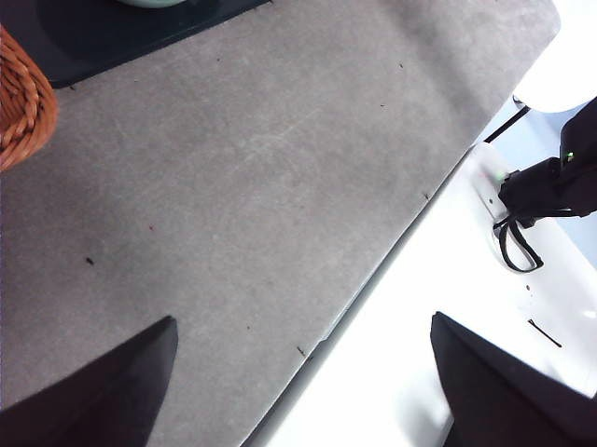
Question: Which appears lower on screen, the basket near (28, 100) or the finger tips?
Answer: The finger tips.

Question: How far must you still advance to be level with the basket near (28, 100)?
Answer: About 12.0 centimetres.

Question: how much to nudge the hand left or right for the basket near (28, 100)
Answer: 14.2 centimetres to the left.

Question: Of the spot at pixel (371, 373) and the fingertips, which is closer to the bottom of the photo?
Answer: The spot at pixel (371, 373).

